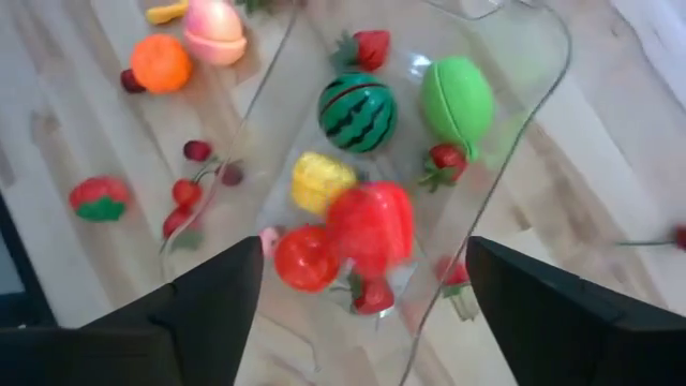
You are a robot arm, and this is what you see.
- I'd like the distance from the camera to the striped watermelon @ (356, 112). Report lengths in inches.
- 10.1 in
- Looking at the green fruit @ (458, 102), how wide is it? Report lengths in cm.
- 6.1 cm
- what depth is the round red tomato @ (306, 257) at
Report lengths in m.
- 0.273 m
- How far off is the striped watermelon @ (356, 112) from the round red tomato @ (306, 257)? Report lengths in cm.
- 11.8 cm
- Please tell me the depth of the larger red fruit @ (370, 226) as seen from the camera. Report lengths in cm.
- 25.1 cm
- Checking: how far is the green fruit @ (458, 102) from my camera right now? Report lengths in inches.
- 10.1 in
